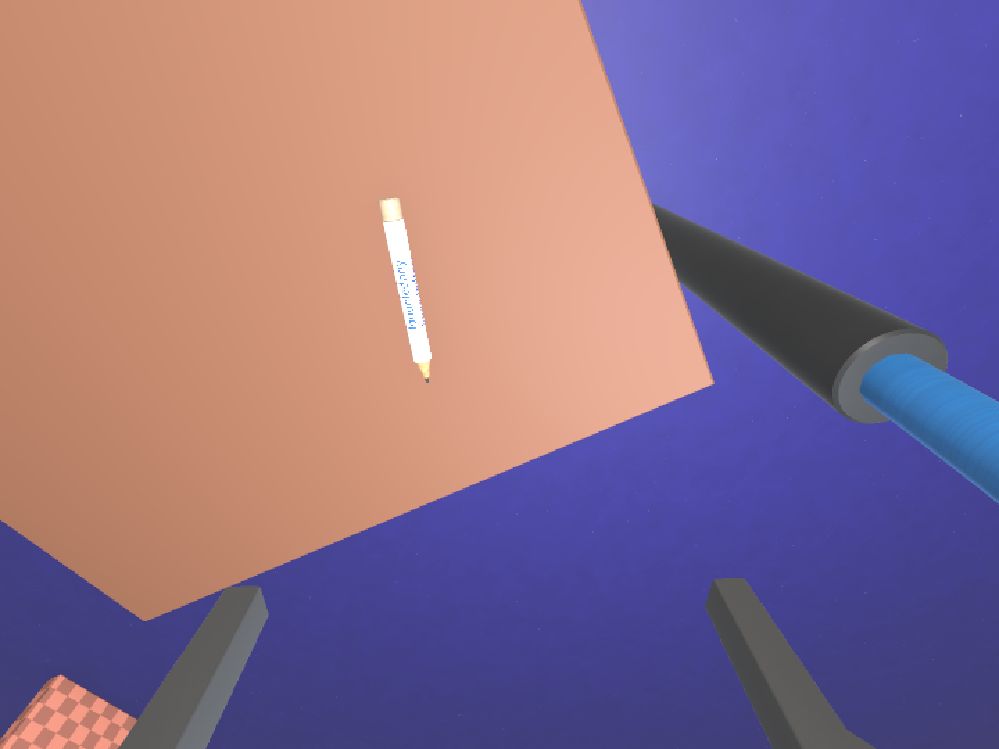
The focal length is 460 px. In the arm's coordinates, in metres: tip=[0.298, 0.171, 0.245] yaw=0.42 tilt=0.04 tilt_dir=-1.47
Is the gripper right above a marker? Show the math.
Marker: pixel (405, 282)
Spot straight below the gripper: (492, 272)
Error right in the image ≈ -0.064 m
Error up in the image ≈ -0.004 m
Image right, in the arm's axes = (cos(yaw), sin(yaw)) = (cos(0.42), sin(0.42)) = (0.913, 0.408)
Image up, in the arm's axes = (-sin(yaw), cos(yaw)) = (-0.408, 0.913)
Move = error right * image right + error up * image up = -0.064 * (0.913, 0.408) + (-0.004) * (-0.408, 0.913) = (-0.057, -0.030) m
New position = tip + move = (0.298, 0.171) + (-0.057, -0.030) = (0.241, 0.141) m
Distance to move = sqrt((-0.057)^2 + (-0.030)^2) = 0.064 m
Lined up (within 0.02 m)? 0.064 >= 0.02, so no
